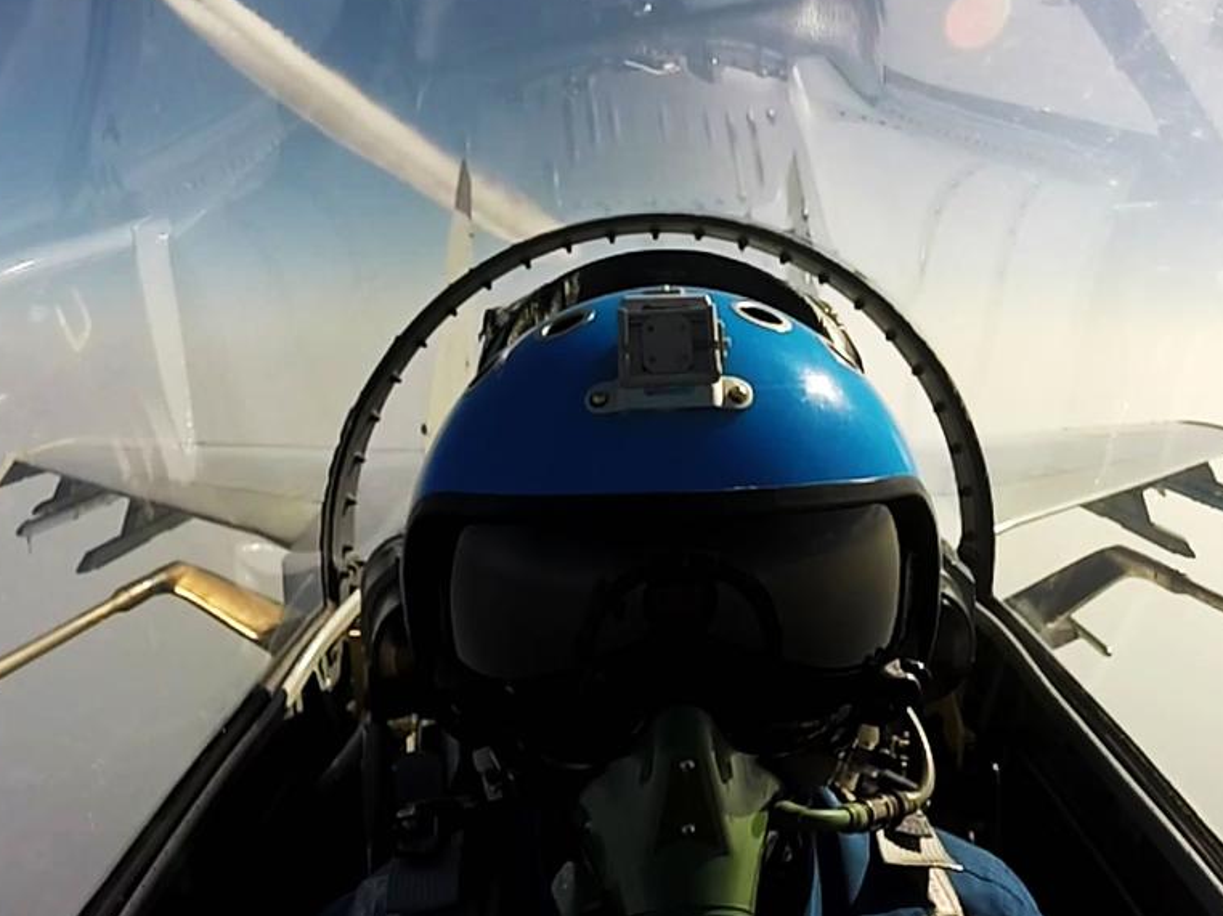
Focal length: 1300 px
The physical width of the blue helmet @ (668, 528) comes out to 26 centimetres.
